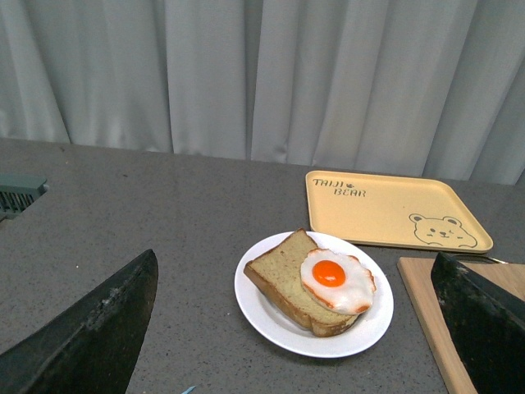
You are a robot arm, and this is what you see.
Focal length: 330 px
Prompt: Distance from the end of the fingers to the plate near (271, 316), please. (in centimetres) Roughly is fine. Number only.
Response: 32

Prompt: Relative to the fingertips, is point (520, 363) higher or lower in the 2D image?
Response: lower

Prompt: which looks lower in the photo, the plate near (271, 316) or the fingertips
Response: the plate near (271, 316)

